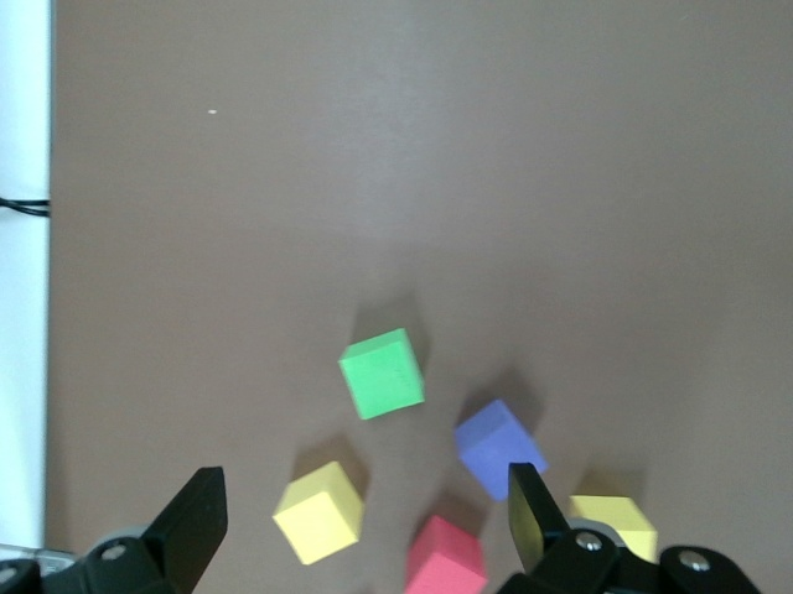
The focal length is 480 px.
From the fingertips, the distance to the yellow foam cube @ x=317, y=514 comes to 33.9 cm.
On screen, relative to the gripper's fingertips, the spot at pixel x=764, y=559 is lower.
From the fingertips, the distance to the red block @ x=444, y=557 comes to 36.1 cm.
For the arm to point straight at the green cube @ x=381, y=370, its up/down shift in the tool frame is 3.8 cm down.
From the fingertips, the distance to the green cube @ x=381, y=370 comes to 27.6 cm.
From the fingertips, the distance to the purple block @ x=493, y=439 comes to 30.7 cm.
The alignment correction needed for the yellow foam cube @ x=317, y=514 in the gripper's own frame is 6.5 cm left and 18.2 cm down.
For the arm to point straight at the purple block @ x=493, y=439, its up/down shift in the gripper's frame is 10.4 cm down.
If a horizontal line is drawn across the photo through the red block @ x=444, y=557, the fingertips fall above it.
